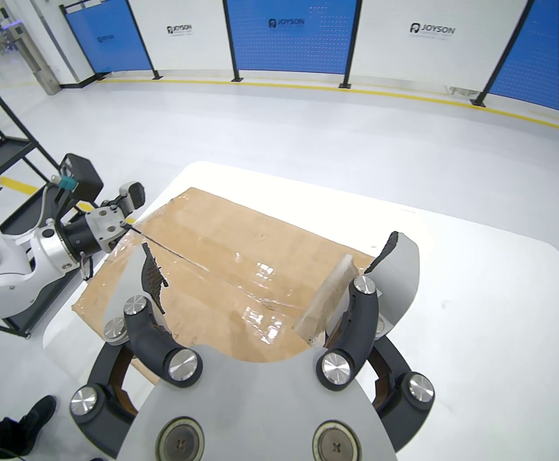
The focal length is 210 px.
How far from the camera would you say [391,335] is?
34.4 centimetres

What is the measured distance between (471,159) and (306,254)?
7.019 ft

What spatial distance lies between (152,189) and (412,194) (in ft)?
6.170

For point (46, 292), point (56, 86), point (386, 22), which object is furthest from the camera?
point (56, 86)

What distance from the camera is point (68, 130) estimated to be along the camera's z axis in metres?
2.263

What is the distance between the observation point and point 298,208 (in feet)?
1.717

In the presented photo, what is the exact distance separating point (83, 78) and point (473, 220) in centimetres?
508.6

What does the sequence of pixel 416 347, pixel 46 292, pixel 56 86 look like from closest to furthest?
pixel 416 347 → pixel 46 292 → pixel 56 86

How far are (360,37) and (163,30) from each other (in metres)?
2.372

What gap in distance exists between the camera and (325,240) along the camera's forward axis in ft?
0.919

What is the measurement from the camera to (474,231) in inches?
17.39

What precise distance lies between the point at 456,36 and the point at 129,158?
10.878 feet

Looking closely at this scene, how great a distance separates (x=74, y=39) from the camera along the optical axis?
283.0 cm

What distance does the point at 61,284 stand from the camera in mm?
1182

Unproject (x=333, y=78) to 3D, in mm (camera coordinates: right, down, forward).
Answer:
(854, -1796, 2421)

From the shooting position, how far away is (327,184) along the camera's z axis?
1487 millimetres

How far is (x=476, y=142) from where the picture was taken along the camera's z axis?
1645mm

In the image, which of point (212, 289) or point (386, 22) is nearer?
point (212, 289)

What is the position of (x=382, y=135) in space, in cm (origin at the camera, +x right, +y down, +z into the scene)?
(105.9, -80.8, 178.2)

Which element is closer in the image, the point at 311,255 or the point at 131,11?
the point at 311,255

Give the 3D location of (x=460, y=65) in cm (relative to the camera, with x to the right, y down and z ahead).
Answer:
(204.5, -166.1, 187.3)

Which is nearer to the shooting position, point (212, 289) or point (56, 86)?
point (212, 289)

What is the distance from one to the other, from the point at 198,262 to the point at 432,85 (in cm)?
314.8
